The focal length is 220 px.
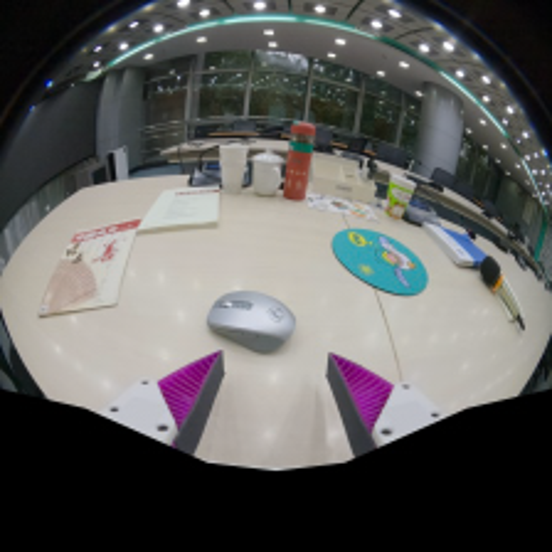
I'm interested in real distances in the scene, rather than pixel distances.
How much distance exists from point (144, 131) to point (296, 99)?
374.9 cm

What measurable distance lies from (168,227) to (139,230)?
69 mm

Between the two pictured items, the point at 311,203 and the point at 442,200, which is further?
the point at 442,200

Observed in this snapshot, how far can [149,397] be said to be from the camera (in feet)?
0.26

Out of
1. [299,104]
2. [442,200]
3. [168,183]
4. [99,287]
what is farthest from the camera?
[299,104]

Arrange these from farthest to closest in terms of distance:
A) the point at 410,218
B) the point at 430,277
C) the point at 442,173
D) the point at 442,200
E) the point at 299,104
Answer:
the point at 299,104
the point at 442,173
the point at 442,200
the point at 410,218
the point at 430,277

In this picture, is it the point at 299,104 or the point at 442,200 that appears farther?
the point at 299,104

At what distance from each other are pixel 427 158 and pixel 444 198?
2277 millimetres

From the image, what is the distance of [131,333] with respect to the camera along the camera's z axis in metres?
0.21

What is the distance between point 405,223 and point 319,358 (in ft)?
1.91

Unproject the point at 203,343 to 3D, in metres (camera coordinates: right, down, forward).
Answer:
(-0.081, 0.076, 0.223)

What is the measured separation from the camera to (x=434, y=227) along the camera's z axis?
21.94 inches

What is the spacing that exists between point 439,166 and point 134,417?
451.2 cm

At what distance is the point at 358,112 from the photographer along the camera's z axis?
12.646 ft

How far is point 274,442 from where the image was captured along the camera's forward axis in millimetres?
149

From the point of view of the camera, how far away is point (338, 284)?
0.32 m

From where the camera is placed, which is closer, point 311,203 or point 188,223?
point 188,223

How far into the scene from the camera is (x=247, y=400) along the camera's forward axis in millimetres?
181

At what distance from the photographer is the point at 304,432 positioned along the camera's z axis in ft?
0.52

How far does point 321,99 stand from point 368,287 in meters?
5.45

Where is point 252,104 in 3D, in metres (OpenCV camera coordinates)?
(-0.550, -3.945, 3.782)

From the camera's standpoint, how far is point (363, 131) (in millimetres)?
4216

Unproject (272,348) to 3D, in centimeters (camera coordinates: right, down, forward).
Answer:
(-0.4, 7.7, 21.9)
